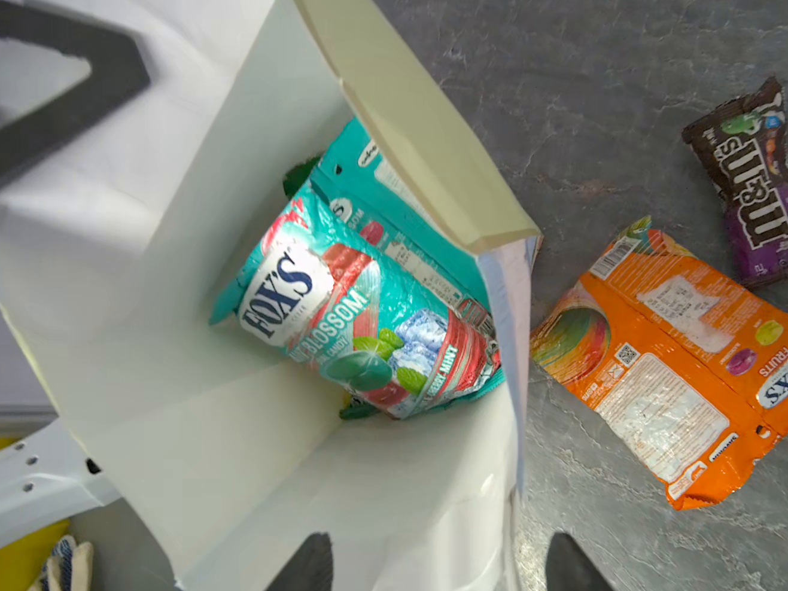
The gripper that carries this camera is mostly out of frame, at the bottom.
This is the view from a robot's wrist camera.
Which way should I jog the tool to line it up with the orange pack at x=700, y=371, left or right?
Right.
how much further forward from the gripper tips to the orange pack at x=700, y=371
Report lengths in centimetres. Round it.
About 15 cm.
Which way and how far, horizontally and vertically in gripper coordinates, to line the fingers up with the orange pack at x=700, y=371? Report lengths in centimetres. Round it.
Right by 16 cm; down by 5 cm.
